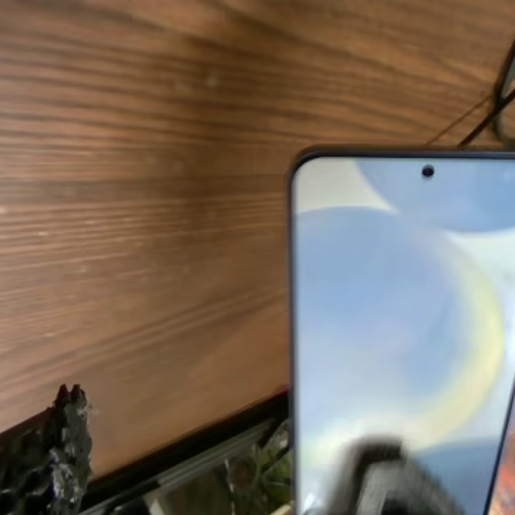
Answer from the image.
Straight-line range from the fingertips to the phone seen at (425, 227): 63 mm.
